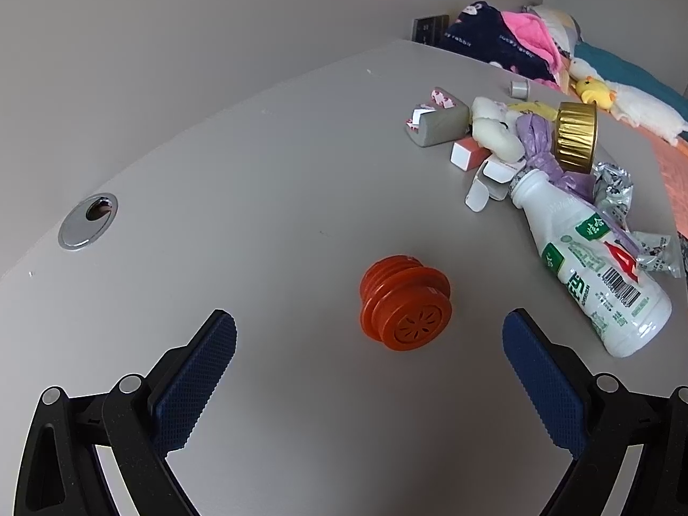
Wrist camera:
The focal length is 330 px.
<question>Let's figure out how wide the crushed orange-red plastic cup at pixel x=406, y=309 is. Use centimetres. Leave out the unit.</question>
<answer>3.8</answer>
